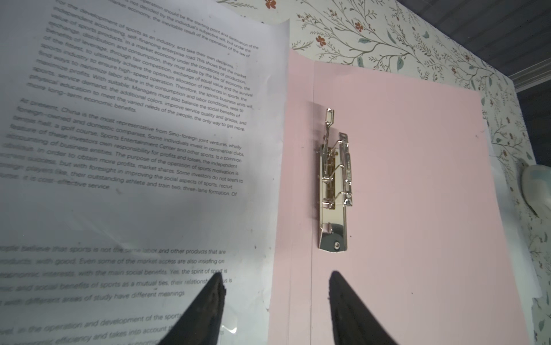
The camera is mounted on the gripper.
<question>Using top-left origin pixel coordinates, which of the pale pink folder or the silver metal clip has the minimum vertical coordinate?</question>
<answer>the silver metal clip</answer>
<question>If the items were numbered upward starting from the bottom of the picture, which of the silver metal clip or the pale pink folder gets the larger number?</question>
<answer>the silver metal clip</answer>
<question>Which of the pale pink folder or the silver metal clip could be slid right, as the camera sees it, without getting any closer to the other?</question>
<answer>the pale pink folder</answer>
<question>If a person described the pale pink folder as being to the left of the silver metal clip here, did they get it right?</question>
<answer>no</answer>
